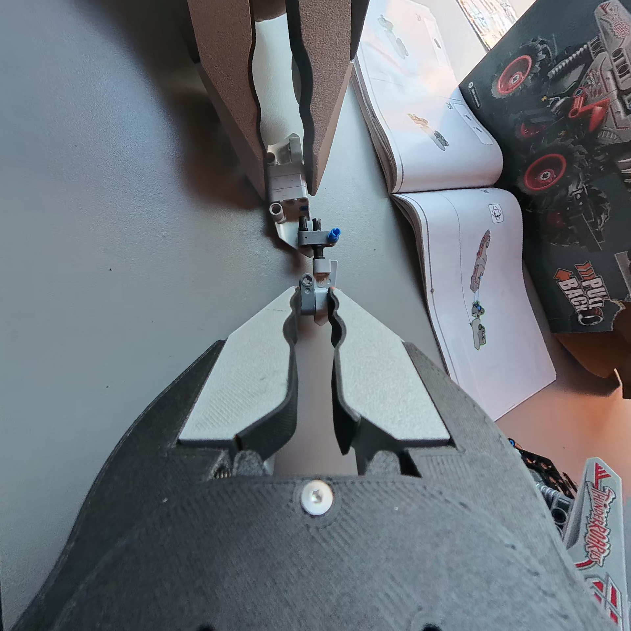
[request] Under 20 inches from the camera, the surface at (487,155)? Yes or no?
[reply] yes
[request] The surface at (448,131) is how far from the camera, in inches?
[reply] 8.9 inches.
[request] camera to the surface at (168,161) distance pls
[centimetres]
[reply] That's 14.7 centimetres.
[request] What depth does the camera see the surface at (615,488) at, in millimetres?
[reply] Close to 122 millimetres.
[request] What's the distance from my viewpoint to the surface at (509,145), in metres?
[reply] I'd estimate 0.240 metres.
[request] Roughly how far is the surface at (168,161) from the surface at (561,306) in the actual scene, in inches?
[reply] Approximately 13.1 inches.
